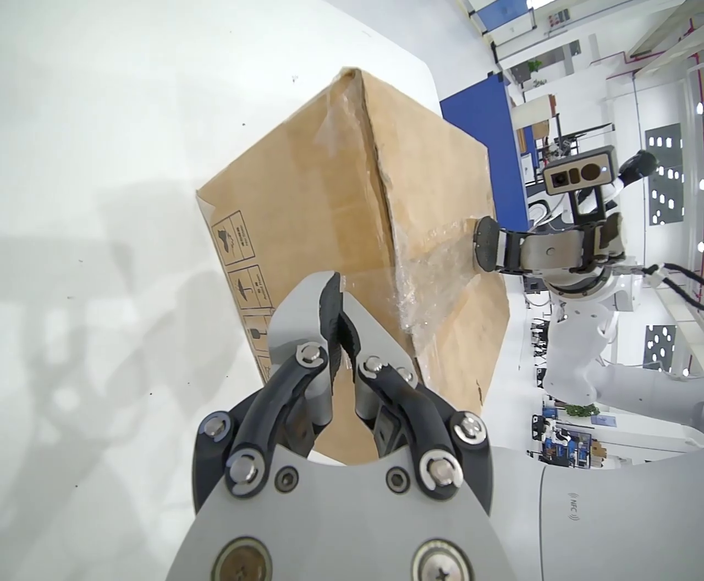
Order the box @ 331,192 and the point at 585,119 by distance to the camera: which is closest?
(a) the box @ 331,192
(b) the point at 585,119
(a)
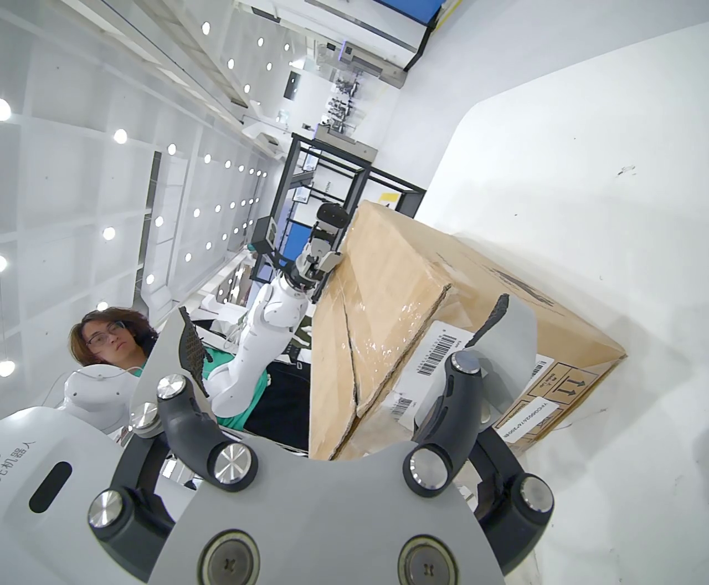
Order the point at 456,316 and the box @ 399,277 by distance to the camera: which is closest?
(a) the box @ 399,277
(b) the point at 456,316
(b)
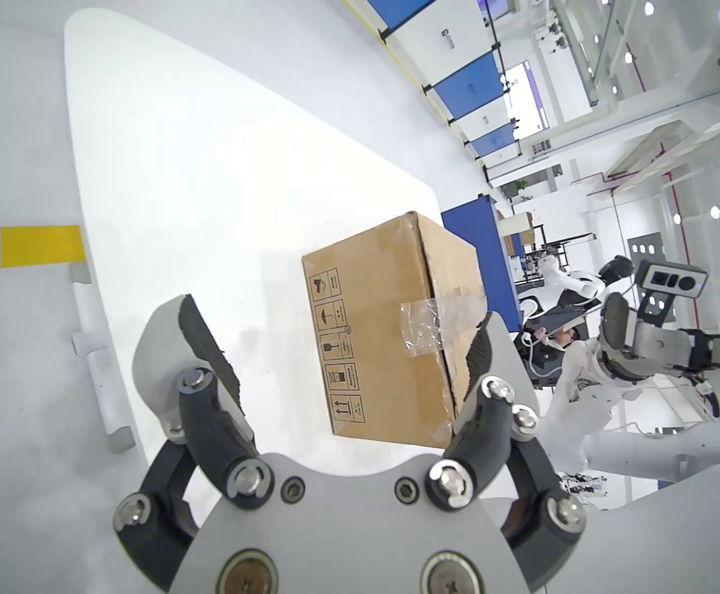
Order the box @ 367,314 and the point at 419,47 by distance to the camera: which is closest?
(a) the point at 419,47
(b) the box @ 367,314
(b)
